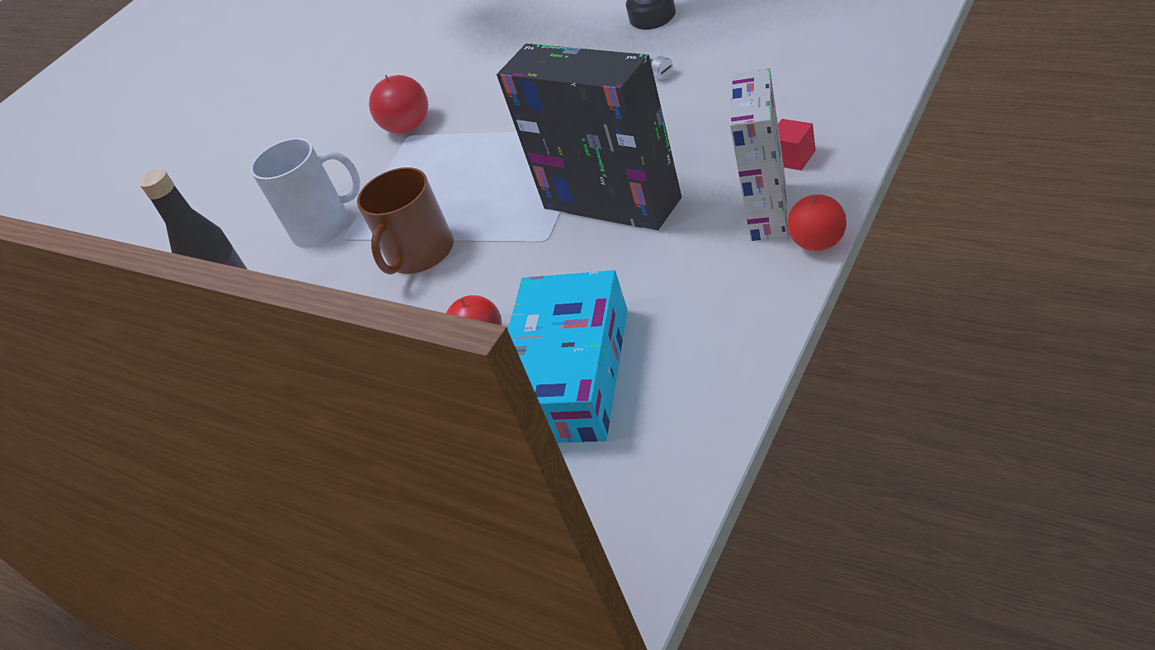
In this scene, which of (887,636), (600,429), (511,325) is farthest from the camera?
(887,636)

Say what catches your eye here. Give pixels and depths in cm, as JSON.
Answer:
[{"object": "mug", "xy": [304, 190], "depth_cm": 124.8}]

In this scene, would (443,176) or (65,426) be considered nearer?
(65,426)

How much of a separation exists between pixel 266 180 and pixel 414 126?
260mm

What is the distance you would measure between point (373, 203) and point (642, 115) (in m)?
0.355

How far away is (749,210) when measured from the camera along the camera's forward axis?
3.518 ft

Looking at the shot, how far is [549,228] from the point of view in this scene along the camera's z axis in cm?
120.5

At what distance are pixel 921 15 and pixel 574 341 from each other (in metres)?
0.707

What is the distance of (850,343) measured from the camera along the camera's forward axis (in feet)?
7.094

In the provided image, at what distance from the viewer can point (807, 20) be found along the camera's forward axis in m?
1.382

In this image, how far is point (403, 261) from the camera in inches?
47.12

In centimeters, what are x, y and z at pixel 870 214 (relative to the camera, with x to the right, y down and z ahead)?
(32.0, -12.1, 110.1)

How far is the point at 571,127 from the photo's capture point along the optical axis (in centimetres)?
110.0

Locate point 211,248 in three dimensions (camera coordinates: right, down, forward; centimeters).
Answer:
(-40.2, -8.4, 110.8)

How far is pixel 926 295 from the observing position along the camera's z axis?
86.69 inches

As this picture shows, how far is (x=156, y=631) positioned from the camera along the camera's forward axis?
1.764m

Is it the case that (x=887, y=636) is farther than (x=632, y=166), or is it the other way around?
(x=887, y=636)

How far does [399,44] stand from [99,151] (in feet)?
1.706
